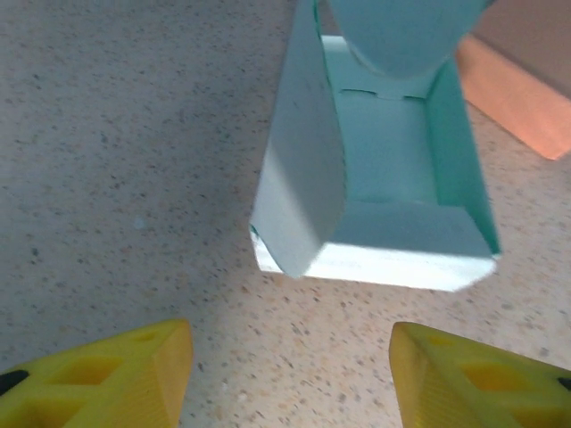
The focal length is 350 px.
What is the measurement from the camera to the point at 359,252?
148 millimetres

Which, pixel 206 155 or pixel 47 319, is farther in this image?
pixel 206 155

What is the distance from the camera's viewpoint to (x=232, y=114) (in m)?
0.249

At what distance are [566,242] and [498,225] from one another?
0.137ft

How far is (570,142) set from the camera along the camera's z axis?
0.217 metres

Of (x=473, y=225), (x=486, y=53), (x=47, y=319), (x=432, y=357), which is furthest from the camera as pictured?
(x=486, y=53)

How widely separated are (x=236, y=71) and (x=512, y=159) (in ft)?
0.682

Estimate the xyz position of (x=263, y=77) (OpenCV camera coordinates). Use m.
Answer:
(-0.017, -0.103, 0.262)

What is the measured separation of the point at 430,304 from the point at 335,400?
0.076 metres

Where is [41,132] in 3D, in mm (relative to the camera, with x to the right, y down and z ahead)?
(-172, -57, 243)

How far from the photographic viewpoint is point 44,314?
19.7 centimetres

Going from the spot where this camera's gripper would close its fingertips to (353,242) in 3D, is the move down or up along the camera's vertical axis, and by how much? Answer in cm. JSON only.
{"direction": "up", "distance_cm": 2.2}

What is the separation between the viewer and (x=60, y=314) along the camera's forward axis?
19.7cm

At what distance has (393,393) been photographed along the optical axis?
0.182 metres

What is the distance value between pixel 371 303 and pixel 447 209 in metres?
0.071

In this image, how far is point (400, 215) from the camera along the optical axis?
160 millimetres

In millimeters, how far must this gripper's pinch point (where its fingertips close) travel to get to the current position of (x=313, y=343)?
107

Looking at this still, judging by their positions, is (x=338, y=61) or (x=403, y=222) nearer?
(x=403, y=222)

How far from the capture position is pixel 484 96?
241 mm

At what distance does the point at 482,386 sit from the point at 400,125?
20.2 centimetres

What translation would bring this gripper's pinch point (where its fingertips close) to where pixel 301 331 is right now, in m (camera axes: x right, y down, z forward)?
(0.008, 0.032, 0.101)

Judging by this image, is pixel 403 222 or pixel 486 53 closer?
pixel 403 222

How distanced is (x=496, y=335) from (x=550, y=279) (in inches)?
2.02

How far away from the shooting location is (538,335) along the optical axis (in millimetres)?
194

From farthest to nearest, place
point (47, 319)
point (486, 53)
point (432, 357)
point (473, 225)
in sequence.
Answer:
point (486, 53), point (47, 319), point (473, 225), point (432, 357)

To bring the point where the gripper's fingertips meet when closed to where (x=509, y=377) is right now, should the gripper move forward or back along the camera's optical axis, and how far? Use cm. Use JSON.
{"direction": "back", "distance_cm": 2.7}

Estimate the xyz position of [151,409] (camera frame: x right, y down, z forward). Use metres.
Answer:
(-0.027, 0.040, 0.069)
